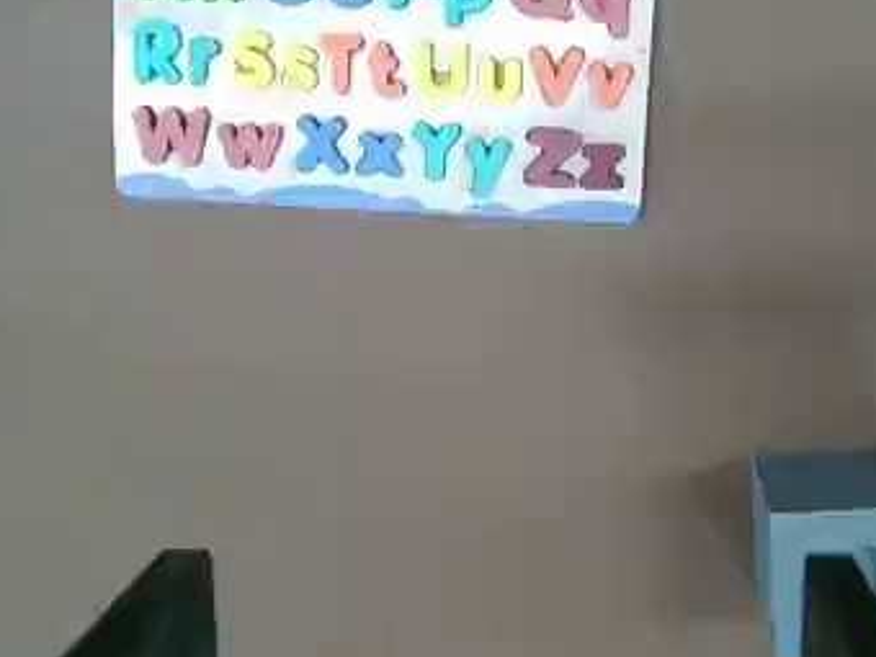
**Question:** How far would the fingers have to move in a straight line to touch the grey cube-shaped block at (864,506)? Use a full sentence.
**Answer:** The Euclidean distance from the gripper fingertips to the grey cube-shaped block at (864,506) is 0.401 m.

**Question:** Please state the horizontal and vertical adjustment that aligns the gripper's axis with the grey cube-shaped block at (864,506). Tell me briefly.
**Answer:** Go 0.154 m right and 0.129 m down.

